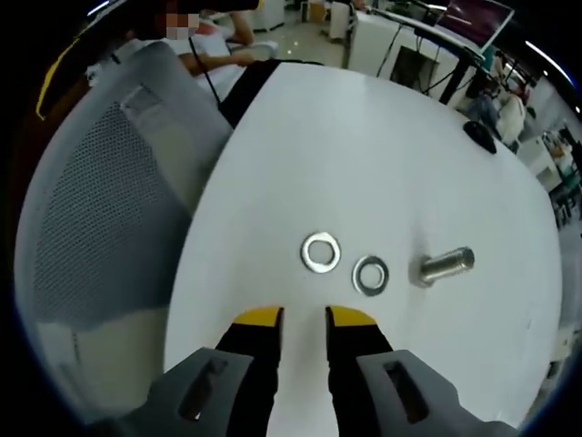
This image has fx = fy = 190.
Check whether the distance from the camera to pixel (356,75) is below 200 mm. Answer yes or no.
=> No.
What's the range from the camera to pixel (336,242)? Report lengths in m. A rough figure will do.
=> 0.17 m.
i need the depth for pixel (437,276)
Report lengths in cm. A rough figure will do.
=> 13 cm.
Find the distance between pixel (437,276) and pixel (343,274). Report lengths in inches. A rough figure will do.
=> 3 in.
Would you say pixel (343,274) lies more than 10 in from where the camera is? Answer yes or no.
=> No.
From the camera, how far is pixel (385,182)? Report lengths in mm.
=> 194 mm.
